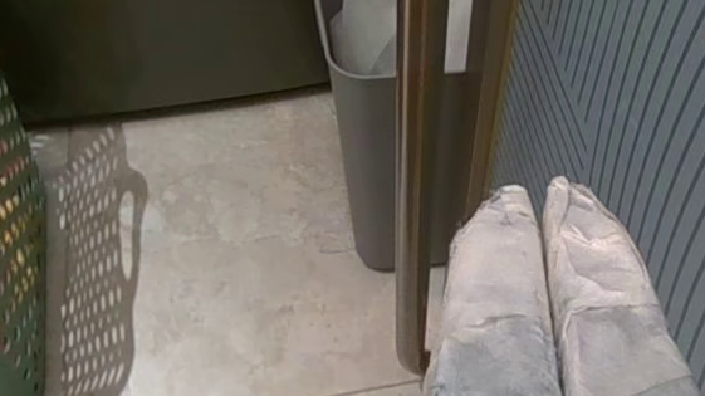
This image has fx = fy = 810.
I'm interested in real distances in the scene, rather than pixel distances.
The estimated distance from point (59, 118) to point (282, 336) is 370 mm.
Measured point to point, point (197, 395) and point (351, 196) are 238 mm apart.
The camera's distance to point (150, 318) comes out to 834 mm.
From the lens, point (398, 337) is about 666 mm away.
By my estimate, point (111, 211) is 912 mm from the camera.
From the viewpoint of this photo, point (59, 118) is 966 mm away.
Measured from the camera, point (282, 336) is 815 mm away.
